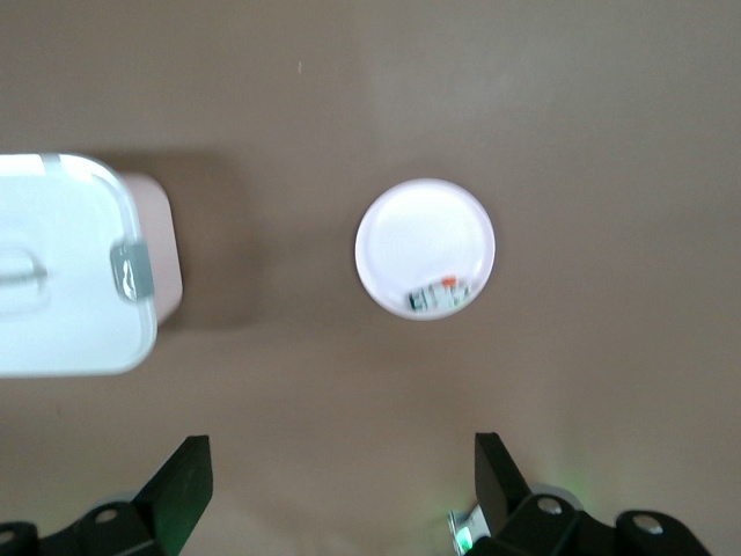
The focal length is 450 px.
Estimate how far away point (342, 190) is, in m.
0.592
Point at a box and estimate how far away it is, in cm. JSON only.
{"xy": [58, 279], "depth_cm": 48.1}
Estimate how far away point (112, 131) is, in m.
0.585
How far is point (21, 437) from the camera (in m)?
0.724
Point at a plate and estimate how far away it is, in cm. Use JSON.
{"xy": [423, 232], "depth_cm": 59.5}
